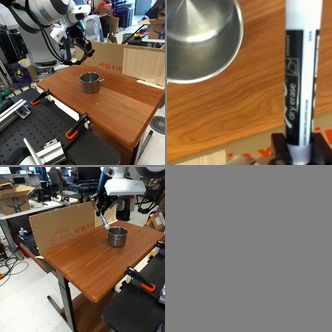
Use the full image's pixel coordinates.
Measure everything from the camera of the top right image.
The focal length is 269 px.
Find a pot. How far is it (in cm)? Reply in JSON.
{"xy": [183, 58], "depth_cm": 24.8}
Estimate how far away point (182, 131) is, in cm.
35.5
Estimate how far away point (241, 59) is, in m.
0.285
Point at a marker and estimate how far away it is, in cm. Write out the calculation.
Pixel: (299, 83)
Edge pixels: (285, 80), (315, 82)
Size in pixels = √((315 − 285)² + (82 − 80)²) = 30 px
Actual size ≈ 1.6 cm
Depth = focal length × actual size ÷ size in pixels = 269 × 1.6 ÷ 30 = 14.3 cm
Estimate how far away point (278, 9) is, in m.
0.250
